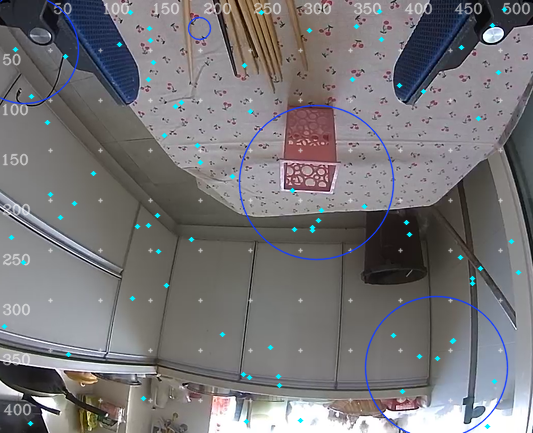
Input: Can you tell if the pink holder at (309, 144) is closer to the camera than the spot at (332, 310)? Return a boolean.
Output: true
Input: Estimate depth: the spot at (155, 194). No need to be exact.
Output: 136 centimeters
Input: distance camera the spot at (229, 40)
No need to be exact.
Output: 33 centimeters
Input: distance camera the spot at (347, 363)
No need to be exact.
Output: 118 centimeters
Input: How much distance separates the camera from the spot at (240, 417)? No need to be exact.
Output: 155 centimeters
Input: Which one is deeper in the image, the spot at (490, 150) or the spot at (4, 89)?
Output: the spot at (4, 89)
